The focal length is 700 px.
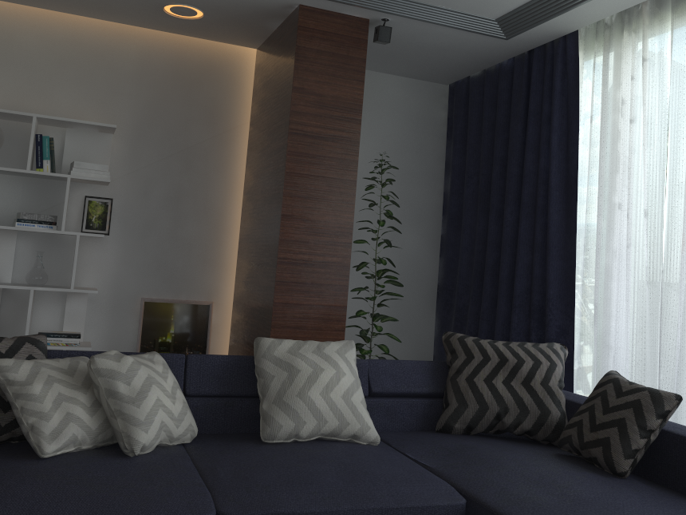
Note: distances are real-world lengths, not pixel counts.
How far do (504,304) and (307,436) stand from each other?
2.29 m

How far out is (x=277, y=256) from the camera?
4.08m

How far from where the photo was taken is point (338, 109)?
4.19m

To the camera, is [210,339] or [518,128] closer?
[518,128]

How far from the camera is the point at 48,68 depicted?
4.68 metres

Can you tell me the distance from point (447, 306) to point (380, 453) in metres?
2.80

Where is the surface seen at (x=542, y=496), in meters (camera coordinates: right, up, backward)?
(0.65, -0.78, -2.38)

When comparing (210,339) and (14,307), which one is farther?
(210,339)

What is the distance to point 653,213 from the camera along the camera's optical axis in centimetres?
368

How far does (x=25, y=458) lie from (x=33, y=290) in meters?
2.29

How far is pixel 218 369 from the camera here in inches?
118

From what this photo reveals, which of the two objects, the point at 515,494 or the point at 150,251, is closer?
the point at 515,494

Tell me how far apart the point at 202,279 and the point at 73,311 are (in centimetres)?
88

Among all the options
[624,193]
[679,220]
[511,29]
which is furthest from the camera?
[511,29]

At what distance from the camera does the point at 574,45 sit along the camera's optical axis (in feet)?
13.9

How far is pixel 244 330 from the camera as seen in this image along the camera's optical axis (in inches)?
183

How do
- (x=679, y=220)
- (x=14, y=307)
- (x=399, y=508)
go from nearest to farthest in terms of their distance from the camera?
1. (x=399, y=508)
2. (x=679, y=220)
3. (x=14, y=307)

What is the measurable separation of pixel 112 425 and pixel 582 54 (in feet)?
11.0

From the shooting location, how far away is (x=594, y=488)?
2473 millimetres

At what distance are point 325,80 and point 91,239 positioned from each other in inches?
77.6

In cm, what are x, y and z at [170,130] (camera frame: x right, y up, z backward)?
(-123, 90, -497)

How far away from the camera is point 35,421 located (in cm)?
237

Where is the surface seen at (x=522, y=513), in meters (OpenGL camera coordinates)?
(0.55, -0.78, -2.24)
